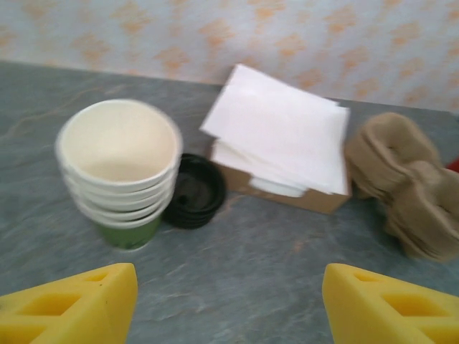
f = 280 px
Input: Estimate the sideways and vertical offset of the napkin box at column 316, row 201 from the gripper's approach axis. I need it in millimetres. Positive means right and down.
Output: [128, 146]
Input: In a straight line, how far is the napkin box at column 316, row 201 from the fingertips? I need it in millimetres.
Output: 347
